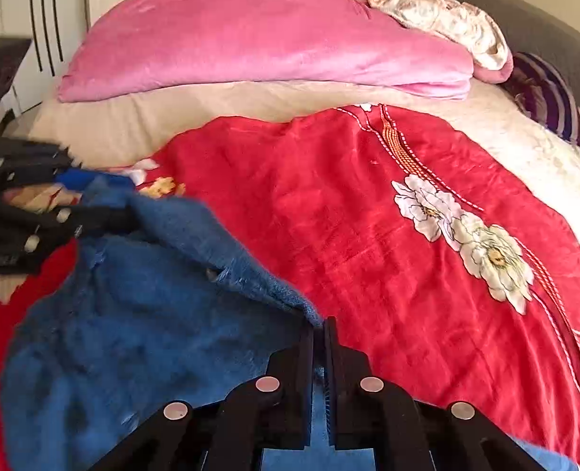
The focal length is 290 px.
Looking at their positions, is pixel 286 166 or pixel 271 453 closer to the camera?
pixel 271 453

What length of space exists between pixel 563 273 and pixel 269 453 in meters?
0.418

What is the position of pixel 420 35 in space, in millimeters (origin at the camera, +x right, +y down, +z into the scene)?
(323, -533, 576)

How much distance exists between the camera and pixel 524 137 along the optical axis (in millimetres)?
619

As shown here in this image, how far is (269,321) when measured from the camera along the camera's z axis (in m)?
0.162

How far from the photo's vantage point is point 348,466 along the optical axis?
14.0 cm

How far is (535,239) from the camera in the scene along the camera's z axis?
0.989ft

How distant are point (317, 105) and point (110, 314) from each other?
46.2cm

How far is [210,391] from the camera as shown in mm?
150

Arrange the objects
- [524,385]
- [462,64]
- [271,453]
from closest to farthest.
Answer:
1. [271,453]
2. [524,385]
3. [462,64]

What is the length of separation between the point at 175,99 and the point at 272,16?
10.69 inches

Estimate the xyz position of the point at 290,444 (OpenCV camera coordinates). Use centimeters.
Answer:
(-0.1, 5.2, 6.0)

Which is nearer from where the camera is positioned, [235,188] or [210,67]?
[235,188]

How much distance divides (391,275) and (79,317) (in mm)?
251

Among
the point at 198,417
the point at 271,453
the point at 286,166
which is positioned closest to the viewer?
the point at 198,417

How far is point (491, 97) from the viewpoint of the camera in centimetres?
82.6

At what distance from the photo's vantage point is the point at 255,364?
0.514ft

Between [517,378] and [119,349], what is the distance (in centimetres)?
31.9

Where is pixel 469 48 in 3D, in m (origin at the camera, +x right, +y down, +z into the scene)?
(0.609, -0.686, 0.733)

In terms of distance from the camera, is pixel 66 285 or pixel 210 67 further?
pixel 210 67

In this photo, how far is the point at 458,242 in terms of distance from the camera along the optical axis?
27.5 centimetres

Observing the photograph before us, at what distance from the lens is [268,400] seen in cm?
6.7

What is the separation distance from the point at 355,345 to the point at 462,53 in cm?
89.8
